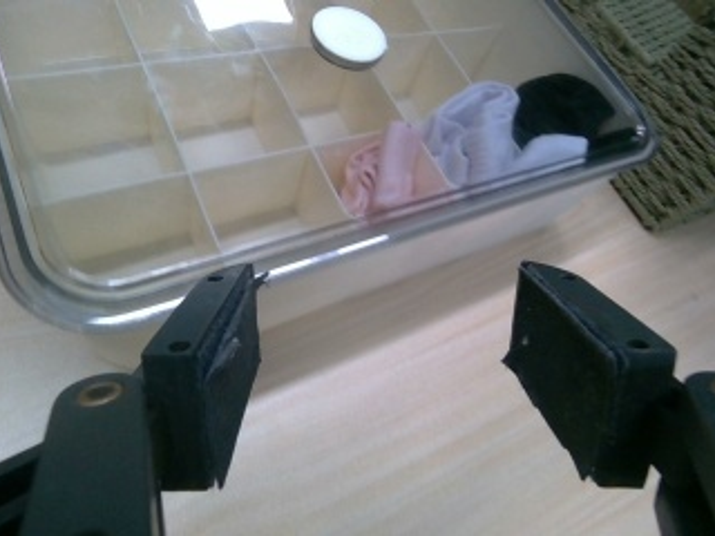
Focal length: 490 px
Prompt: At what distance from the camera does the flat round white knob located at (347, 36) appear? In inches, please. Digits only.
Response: 8.5

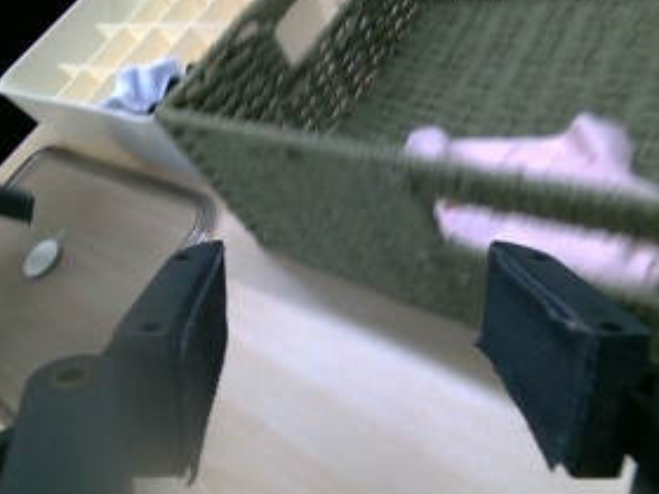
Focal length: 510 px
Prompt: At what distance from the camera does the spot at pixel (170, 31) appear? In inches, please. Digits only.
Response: 18.7

